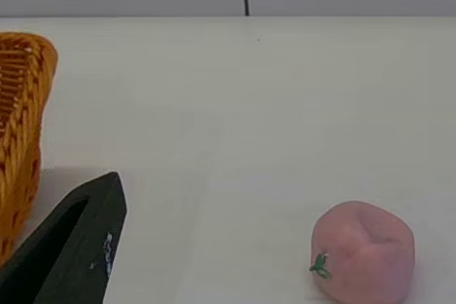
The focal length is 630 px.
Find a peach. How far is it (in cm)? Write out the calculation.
Pixel: (364, 254)
Edges: (311, 248), (415, 266)
Apparent span = sqrt((415 - 311)**2 + (266 - 248)**2) = 106 px
Real span ~ 5.4 cm
Depth = focal length * real span / apparent span = 630 * 5.4 / 106 = 32.1 cm
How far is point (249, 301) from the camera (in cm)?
34.1
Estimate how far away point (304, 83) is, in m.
0.544
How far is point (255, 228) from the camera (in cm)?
39.1
